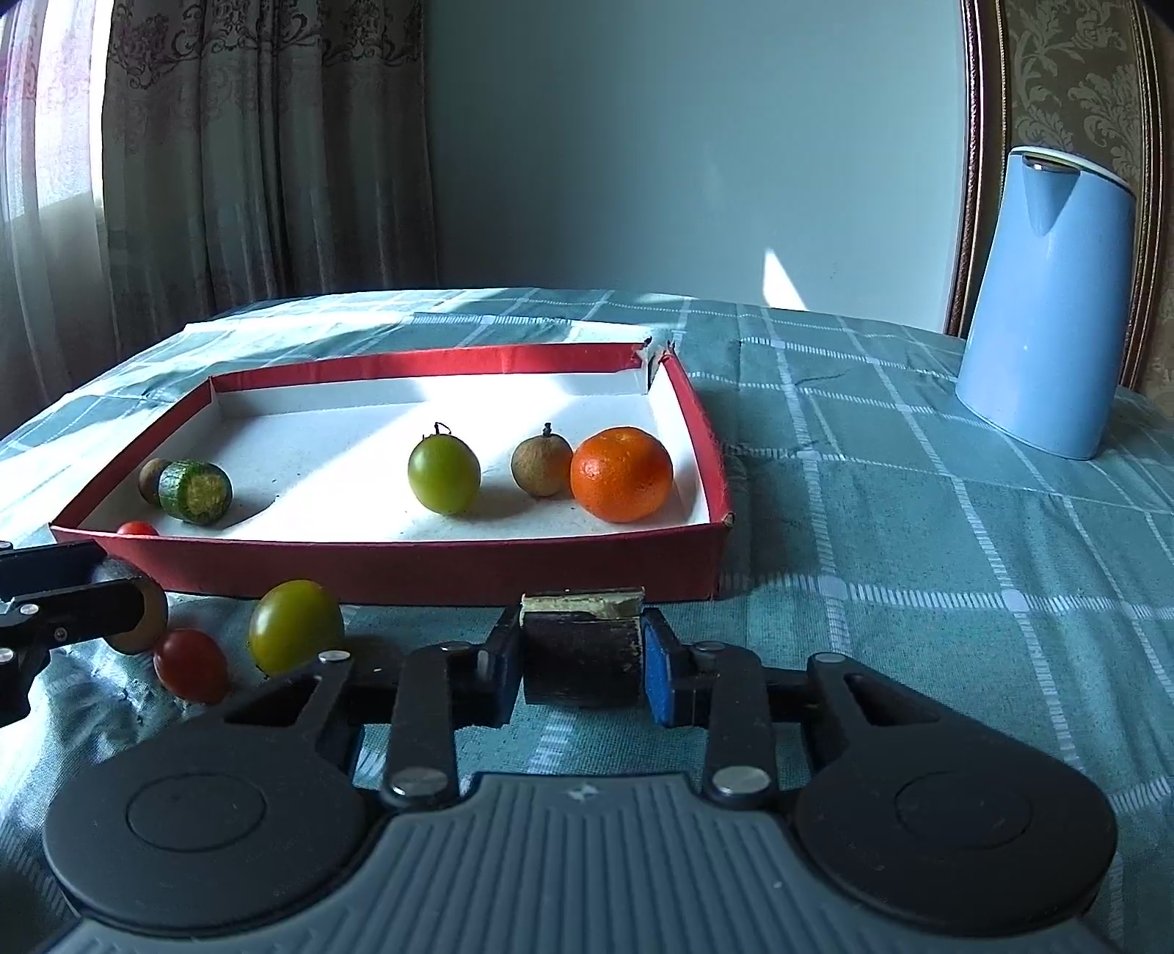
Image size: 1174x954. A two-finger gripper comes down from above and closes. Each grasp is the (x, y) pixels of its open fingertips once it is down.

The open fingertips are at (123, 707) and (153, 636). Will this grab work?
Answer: No

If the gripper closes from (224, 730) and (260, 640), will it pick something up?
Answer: No

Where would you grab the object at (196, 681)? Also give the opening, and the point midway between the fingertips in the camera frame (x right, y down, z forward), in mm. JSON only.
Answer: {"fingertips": [[142, 701], [254, 655]], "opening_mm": 49, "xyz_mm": [-134, 65, 147]}

